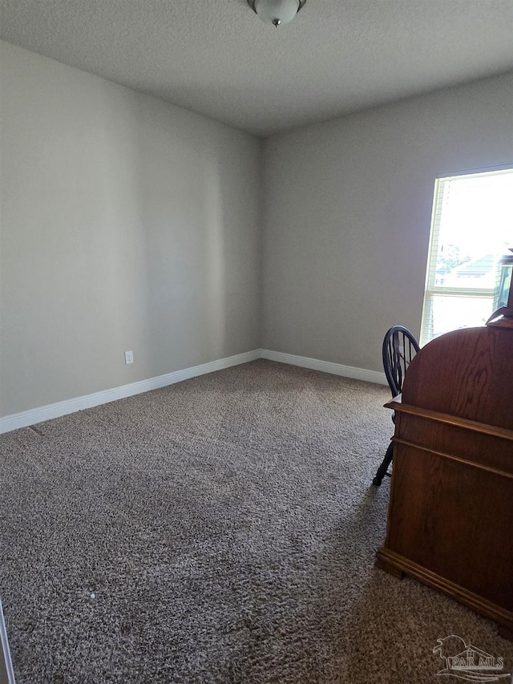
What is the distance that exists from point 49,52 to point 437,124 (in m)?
2.95

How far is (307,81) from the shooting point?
284cm

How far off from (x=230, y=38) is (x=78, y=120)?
4.22 ft

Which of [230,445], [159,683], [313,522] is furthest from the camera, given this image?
[230,445]

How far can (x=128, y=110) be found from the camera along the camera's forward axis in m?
3.02

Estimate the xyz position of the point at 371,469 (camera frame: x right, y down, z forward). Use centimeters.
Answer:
(69, 76, 220)

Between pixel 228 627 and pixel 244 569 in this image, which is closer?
pixel 228 627

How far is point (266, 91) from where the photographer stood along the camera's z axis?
9.84 ft

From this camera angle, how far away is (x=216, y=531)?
1.70m

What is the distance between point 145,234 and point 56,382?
1460mm

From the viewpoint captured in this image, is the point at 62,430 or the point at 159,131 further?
the point at 159,131

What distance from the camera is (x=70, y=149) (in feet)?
8.98

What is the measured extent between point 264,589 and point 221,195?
11.6 feet

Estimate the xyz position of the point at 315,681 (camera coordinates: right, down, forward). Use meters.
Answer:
(0.17, 1.01, 1.09)

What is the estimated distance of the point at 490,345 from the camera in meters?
1.13

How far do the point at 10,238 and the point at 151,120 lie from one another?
61.9 inches

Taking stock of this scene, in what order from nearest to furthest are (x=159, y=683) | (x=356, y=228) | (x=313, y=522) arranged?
(x=159, y=683), (x=313, y=522), (x=356, y=228)

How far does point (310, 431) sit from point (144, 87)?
3007 mm

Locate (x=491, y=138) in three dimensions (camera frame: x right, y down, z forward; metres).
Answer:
(1.81, -1.56, 2.83)

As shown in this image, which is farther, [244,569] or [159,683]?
[244,569]

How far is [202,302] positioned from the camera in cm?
389

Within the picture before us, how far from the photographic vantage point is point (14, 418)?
269 cm

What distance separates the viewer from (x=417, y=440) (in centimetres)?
132
